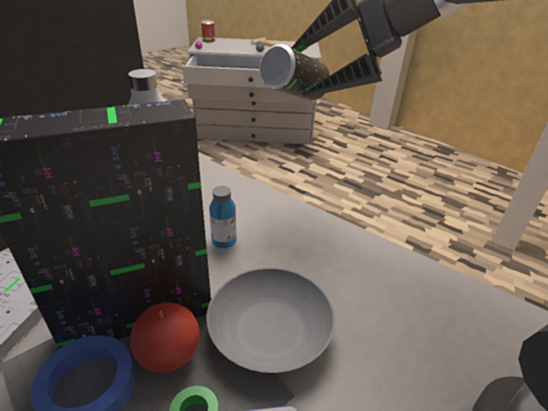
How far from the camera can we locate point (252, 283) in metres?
0.584

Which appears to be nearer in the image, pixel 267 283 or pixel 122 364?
pixel 122 364

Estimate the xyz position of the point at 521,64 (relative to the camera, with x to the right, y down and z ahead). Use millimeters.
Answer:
(1292, -734, 2039)

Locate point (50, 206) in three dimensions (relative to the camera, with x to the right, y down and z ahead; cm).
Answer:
(-21.9, 0.1, 38.4)

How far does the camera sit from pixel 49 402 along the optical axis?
43.0cm

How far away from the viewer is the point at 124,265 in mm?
457

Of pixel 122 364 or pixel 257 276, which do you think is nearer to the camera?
pixel 122 364

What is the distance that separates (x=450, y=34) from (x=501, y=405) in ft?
7.516

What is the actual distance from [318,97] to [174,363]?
0.473m

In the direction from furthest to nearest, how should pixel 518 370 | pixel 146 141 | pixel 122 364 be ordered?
pixel 518 370, pixel 122 364, pixel 146 141

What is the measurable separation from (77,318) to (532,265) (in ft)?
5.740

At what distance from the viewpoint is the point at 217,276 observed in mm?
626

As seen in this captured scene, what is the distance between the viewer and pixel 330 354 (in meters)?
0.521

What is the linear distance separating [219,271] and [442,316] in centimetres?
34.6

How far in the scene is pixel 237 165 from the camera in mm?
2198

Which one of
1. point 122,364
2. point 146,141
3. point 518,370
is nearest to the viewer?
point 146,141

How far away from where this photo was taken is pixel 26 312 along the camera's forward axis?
528 mm

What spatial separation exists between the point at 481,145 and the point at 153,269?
7.793 feet

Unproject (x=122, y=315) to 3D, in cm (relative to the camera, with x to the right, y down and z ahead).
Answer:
(-19.4, 14.1, 50.1)

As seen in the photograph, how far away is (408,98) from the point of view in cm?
258.0

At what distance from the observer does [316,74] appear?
0.627m

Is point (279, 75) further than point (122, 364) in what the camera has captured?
Yes

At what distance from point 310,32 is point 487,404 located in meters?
0.558
